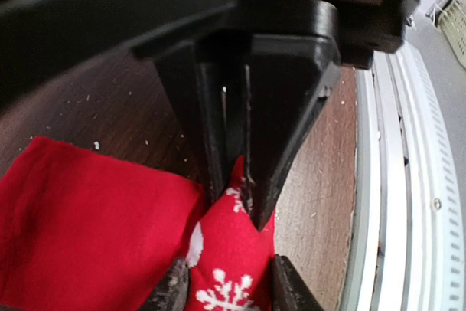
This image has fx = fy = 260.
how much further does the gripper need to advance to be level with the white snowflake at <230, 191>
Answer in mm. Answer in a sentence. In the pointing direction, the distance still to close between the jaws and the white snowflake at <230, 191> is 17 millimetres.
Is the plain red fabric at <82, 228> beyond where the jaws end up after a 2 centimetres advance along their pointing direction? No.
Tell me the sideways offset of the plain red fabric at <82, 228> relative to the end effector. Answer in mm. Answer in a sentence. I need to move sideways to line up with the plain red fabric at <82, 228>, and the move is 67 millimetres left.
